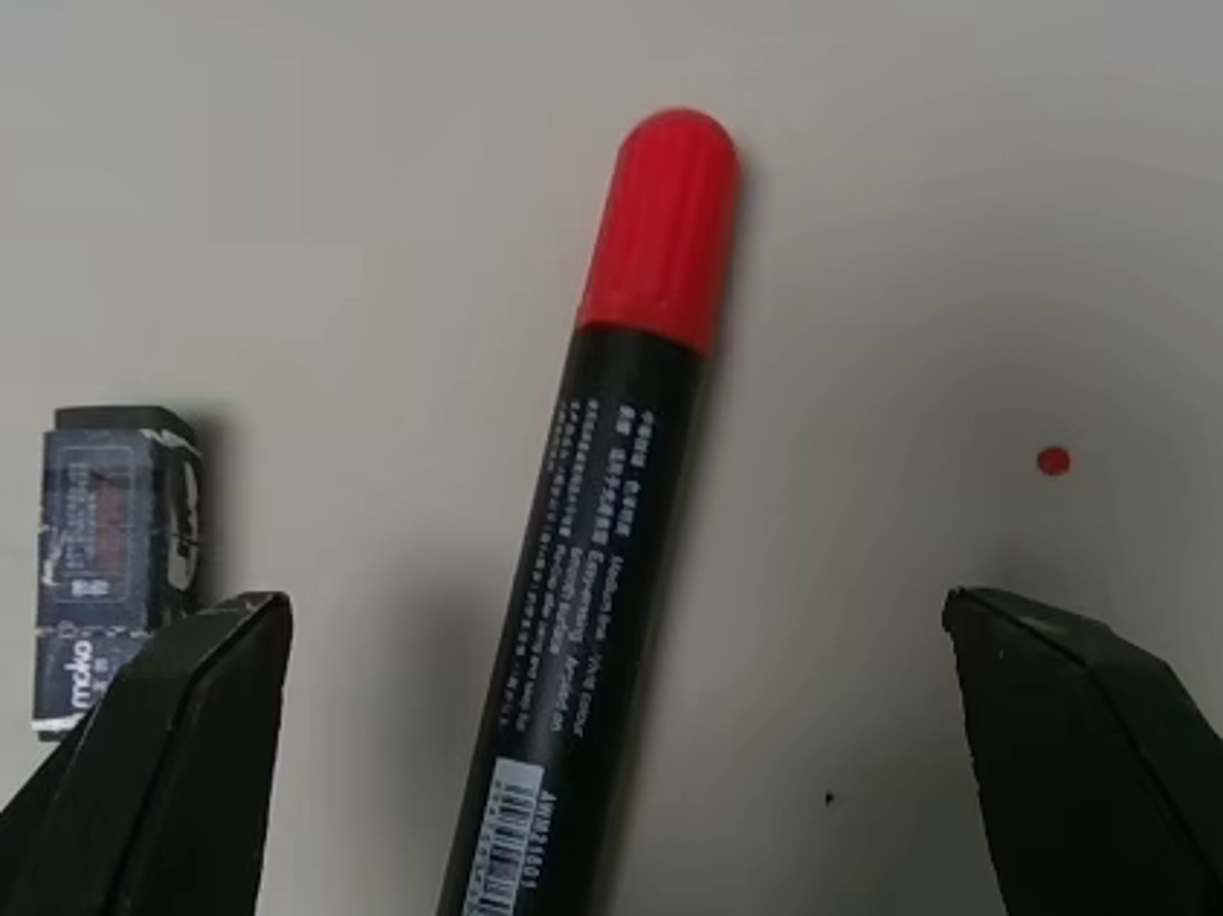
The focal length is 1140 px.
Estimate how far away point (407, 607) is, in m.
0.15
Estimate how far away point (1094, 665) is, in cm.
9.6
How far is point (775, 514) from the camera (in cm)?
15.1
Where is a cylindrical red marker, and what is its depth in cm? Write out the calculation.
Pixel: (581, 627)
Opposite edges: (518, 572), (659, 605)
Size in the image = sqrt((659 - 518)^2 + (605 - 572)^2) = 145 px
True size ≈ 1.8 cm
Depth = focal length * true size / size in the image = 1140 * 1.8 / 145 = 14.2 cm
